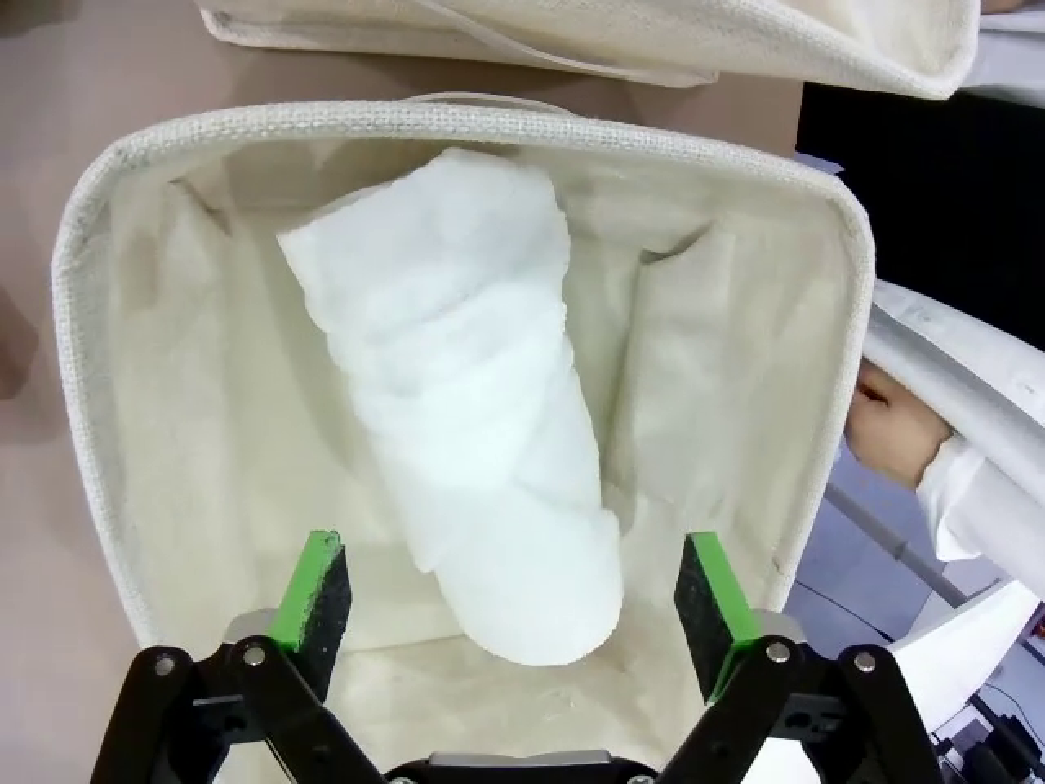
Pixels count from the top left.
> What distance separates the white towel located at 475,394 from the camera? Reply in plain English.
I'd estimate 0.17m.
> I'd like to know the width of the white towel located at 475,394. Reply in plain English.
Probably around 0.07m.
